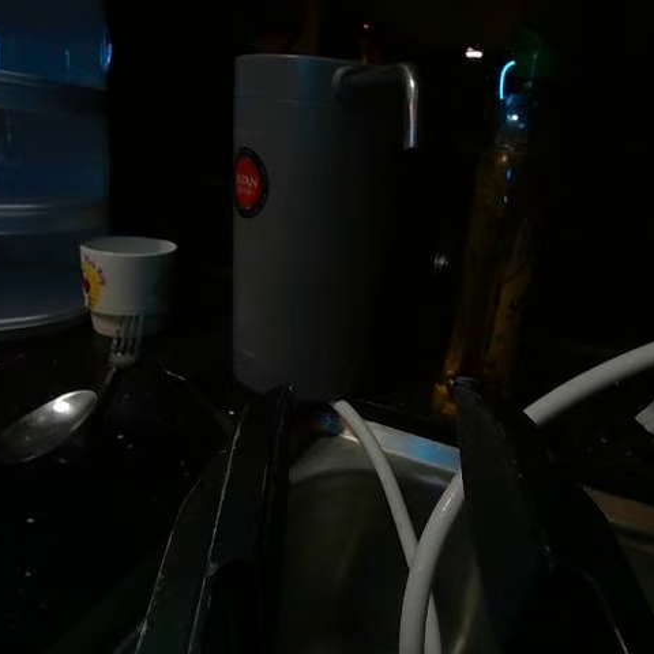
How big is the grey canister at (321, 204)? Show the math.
Real span ~ 23.5 cm
Edges: (314, 399), (327, 59)
Span in pixels = sqrt((327 - 314)**2 + (399 - 59)**2) = 340 px
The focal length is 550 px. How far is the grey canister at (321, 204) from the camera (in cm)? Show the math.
Depth = focal length * real span / span in pixels = 550 * 23.5 / 340 = 38.0 cm
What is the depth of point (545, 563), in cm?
6.6
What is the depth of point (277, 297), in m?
0.395
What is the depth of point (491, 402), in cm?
9.6
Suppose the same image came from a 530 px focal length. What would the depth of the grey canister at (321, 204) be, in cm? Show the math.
Depth = focal length * real span / span in pixels = 530 * 23.5 / 340 = 36.6 cm
